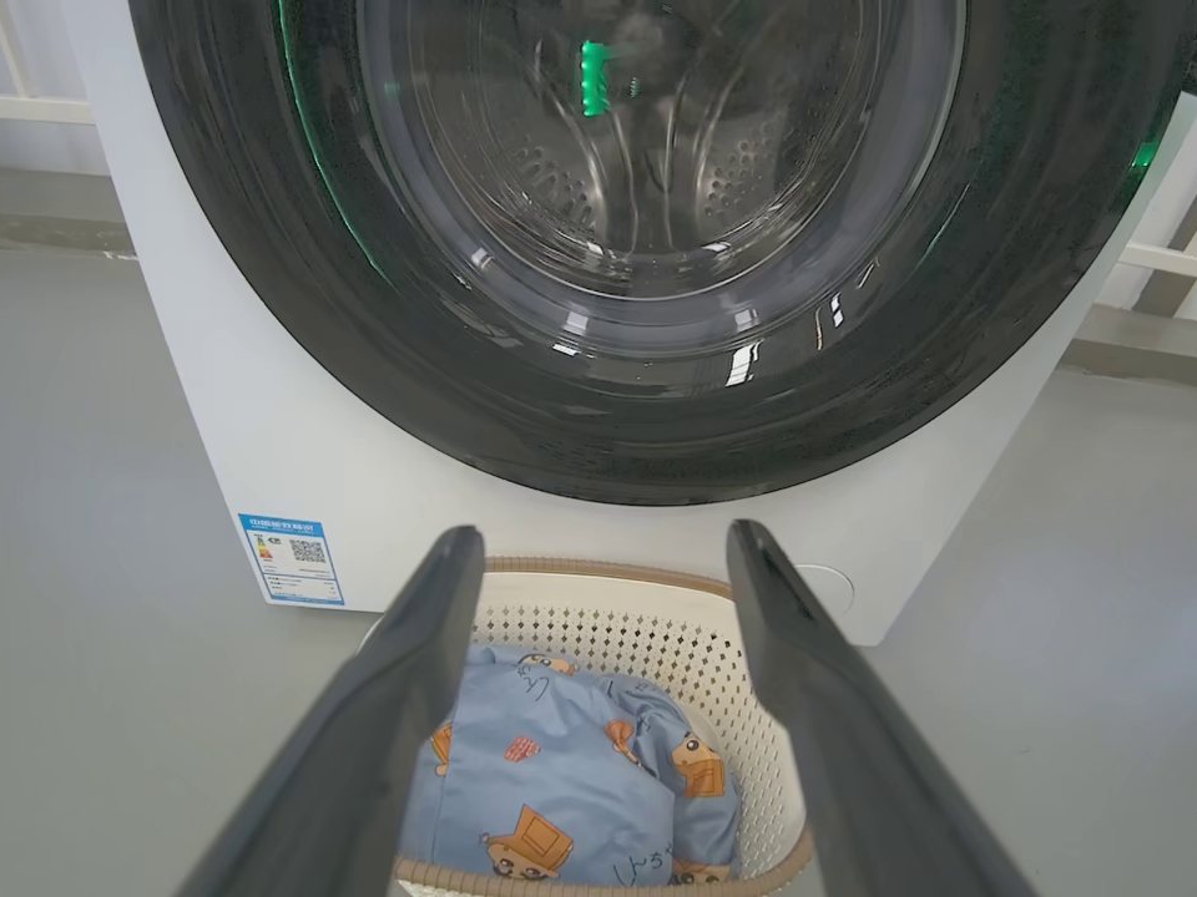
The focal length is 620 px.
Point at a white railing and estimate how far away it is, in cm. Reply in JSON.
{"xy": [44, 107], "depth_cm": 101.6}
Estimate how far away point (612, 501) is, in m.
0.42
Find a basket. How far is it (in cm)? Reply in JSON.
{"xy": [637, 621], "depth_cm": 51.2}
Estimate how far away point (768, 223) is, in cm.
38.2
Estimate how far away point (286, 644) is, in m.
0.54
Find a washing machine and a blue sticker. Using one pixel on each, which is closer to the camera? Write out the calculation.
Washing machine: pixel (626, 269), depth ≈ 40.2 cm
Blue sticker: pixel (288, 543), depth ≈ 50.3 cm
Compare the depths: 40.2 < 50.3
Answer: washing machine
